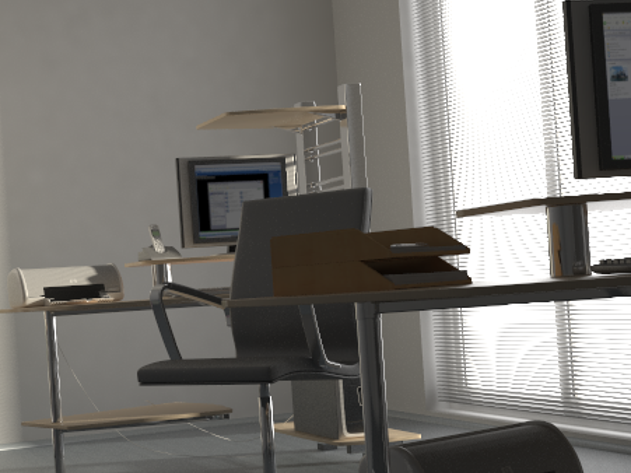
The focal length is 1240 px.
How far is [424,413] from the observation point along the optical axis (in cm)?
644

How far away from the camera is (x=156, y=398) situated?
6.67 metres

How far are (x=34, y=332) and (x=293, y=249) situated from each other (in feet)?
14.2

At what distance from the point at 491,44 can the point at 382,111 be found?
3.28 feet

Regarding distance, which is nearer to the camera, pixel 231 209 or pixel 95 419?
pixel 95 419

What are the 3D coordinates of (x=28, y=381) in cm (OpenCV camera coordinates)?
(-150, 76, 640)

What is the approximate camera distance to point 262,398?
12.4 feet

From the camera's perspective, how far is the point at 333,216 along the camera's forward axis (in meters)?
3.98

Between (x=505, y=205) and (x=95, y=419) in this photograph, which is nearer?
(x=505, y=205)

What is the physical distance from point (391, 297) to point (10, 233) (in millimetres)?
4708

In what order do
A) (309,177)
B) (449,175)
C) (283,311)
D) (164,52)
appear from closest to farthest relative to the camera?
(283,311)
(309,177)
(449,175)
(164,52)

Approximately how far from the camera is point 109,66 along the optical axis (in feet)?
21.9

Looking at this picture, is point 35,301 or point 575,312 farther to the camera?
point 575,312

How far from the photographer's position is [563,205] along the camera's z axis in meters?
2.44

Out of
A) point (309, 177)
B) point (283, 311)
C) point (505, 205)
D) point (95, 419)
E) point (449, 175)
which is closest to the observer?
point (505, 205)

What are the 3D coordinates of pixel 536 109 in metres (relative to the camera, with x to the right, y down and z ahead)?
(0.97, -0.55, 5.52)

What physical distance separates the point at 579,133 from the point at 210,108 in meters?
4.45

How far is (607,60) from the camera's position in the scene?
104 inches

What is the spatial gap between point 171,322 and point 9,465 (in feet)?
4.46

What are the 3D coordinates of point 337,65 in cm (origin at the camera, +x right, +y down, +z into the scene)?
(13, -98, 721)

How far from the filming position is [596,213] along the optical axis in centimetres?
536

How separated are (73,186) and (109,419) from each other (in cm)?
212

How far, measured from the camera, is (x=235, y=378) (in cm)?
348
